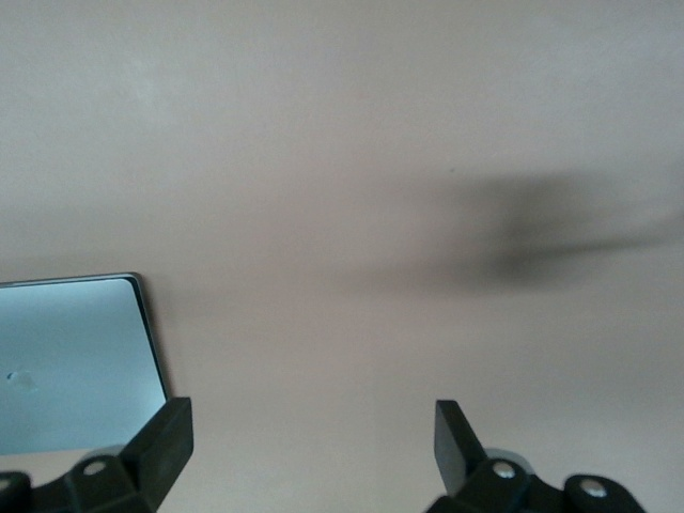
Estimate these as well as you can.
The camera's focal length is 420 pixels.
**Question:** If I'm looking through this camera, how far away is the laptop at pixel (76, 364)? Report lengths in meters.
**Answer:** 0.451 m.

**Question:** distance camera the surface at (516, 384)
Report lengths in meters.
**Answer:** Depth: 0.483 m.

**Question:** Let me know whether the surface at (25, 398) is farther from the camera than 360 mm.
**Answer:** yes

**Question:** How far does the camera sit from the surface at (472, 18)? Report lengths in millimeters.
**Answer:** 367 mm.

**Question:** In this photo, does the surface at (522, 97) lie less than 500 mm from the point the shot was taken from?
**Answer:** yes

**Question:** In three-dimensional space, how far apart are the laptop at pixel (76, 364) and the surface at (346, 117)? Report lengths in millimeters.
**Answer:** It comes to 394 mm.

